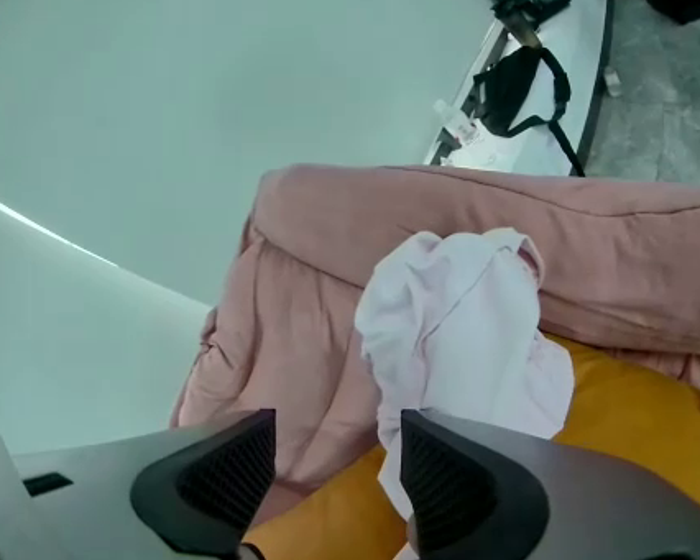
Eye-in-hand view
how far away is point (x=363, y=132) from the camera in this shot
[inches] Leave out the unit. 23.7
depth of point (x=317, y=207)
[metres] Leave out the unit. 0.352
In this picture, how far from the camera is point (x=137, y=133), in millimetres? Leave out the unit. 411
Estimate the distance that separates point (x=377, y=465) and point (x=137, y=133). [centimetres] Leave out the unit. 76.8
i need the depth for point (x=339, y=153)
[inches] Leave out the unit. 23.5
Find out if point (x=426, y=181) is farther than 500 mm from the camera nope
